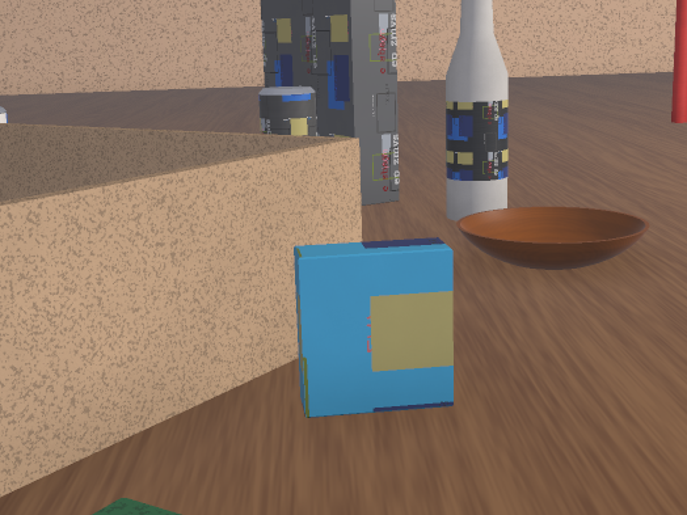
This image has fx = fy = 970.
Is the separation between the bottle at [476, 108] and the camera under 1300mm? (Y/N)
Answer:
Y.
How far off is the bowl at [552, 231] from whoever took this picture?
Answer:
828mm.
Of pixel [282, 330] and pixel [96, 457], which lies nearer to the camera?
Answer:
Pixel [96, 457].
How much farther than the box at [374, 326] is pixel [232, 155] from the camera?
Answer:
173mm.
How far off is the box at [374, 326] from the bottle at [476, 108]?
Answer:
490mm.
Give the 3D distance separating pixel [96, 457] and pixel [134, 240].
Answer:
100mm.
